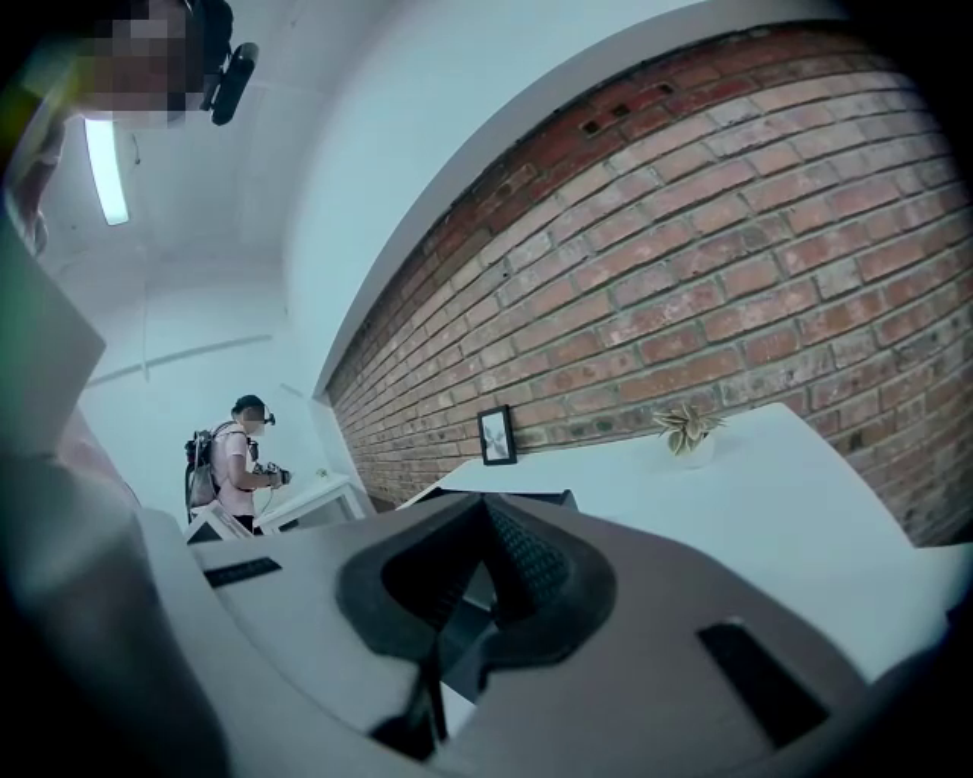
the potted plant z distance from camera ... 9.0 inches
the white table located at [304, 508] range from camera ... 38.0 inches
